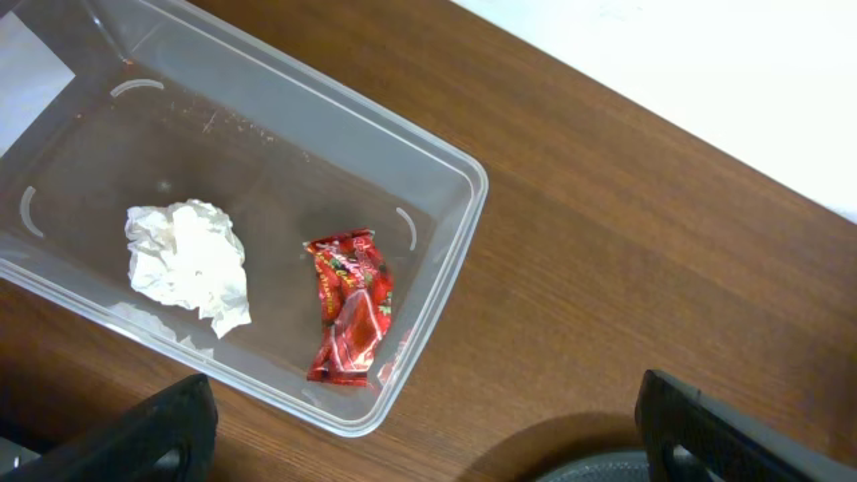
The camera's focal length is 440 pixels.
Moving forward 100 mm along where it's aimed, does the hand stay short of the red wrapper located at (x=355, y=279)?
yes
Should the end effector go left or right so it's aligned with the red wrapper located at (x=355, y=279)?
left
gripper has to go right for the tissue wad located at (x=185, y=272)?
no
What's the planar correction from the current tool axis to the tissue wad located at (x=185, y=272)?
16.7 cm left, 7.6 cm down
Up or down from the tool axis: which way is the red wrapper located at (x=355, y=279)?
down
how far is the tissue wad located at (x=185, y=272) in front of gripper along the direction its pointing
18.4 cm
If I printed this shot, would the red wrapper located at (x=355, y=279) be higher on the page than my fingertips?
yes
